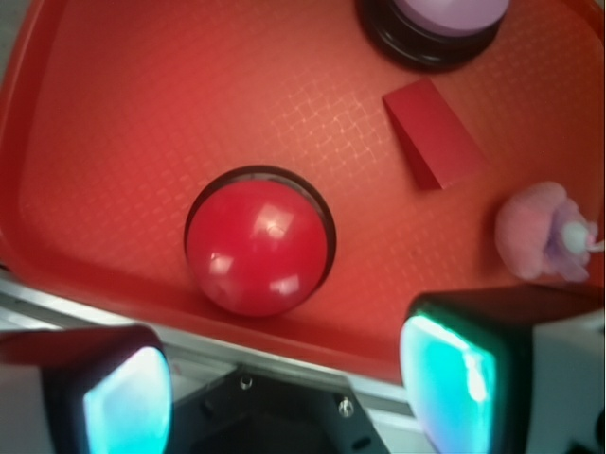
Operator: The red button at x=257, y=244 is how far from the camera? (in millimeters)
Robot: Approx. 146 millimeters
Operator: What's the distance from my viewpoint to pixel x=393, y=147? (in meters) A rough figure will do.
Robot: Approx. 0.18 meters
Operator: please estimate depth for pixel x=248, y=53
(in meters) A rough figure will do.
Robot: Approx. 0.17 meters
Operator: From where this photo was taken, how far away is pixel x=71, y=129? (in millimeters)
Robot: Approx. 174 millimeters
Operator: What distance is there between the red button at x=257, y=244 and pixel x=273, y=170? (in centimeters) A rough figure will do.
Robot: Approx. 4 centimeters
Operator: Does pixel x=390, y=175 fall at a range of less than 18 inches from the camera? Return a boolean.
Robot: True
